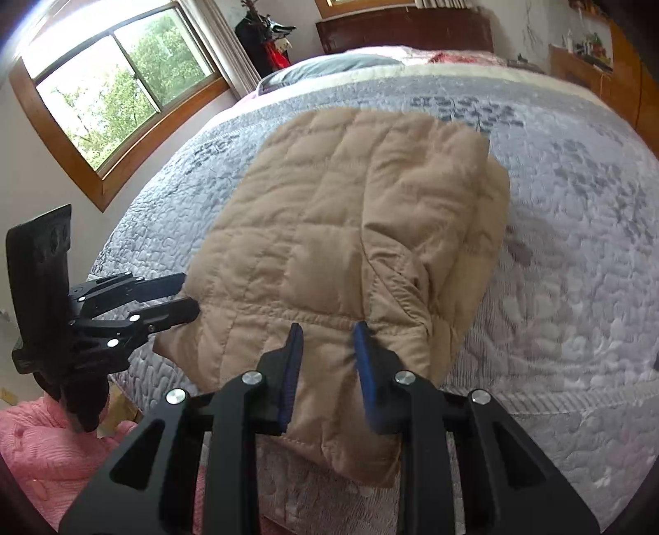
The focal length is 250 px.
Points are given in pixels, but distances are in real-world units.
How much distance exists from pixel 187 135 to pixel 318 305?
1.886m

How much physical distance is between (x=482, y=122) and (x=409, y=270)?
359 mm

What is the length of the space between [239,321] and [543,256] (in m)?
0.257

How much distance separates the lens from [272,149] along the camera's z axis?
236 millimetres

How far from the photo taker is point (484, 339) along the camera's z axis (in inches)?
6.29

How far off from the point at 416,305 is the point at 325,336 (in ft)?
0.160

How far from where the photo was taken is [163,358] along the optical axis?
0.253m

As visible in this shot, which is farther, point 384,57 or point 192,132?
point 192,132

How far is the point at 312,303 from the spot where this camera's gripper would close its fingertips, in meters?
0.023

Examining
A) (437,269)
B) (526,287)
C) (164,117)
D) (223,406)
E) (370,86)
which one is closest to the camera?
(223,406)

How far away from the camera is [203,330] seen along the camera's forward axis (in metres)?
0.151

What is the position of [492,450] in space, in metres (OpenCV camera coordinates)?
(0.043, 0.048, 0.043)

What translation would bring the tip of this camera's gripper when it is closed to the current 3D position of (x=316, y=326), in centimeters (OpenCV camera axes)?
(-0.9, -0.7, 0.3)

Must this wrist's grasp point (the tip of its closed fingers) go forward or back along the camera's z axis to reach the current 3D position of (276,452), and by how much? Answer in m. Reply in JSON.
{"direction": "forward", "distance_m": 0.032}

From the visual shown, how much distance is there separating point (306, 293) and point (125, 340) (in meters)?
0.118

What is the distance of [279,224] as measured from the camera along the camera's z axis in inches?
6.68

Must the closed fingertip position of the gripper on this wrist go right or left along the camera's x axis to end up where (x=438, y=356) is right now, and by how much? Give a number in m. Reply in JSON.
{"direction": "right", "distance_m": 0.057}

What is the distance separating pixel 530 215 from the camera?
197 millimetres

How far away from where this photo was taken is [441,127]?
0.171 meters

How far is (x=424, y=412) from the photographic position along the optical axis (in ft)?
0.200

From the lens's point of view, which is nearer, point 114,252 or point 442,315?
point 442,315

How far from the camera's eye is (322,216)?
0.161 metres

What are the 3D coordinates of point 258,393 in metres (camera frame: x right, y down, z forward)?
(-0.023, 0.039, 0.072)

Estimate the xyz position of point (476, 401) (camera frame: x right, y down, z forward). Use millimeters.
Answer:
(46, 42, 63)

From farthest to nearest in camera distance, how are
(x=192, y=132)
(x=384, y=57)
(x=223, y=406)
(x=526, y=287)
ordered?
(x=192, y=132), (x=384, y=57), (x=526, y=287), (x=223, y=406)

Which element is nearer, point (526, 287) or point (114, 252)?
point (526, 287)

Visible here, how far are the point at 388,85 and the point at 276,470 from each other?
701 millimetres
